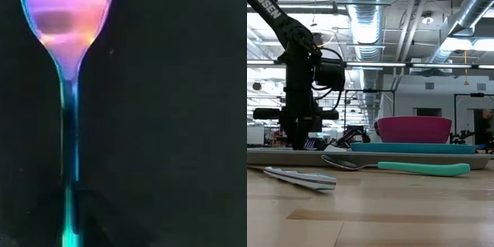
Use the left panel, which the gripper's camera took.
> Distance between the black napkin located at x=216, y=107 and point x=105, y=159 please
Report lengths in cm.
about 3.6 cm
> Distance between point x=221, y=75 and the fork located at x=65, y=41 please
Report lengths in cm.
about 4.7 cm
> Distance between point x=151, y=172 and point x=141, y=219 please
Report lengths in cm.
about 1.6 cm
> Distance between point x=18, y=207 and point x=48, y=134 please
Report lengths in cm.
about 2.6 cm
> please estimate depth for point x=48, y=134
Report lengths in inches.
about 4.3 in
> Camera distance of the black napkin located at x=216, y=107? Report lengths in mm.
about 115 mm
